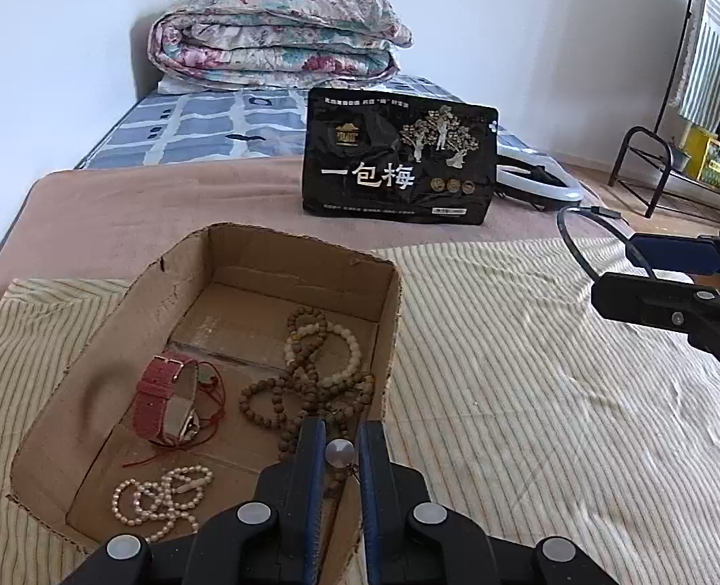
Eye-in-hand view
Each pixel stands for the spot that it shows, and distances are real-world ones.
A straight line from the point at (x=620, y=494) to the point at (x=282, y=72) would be 1.22 meters long.
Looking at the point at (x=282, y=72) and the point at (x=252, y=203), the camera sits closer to the point at (x=252, y=203).
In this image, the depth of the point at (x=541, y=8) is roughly 1.47 meters.
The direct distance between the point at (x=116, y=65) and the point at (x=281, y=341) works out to 0.91 meters.
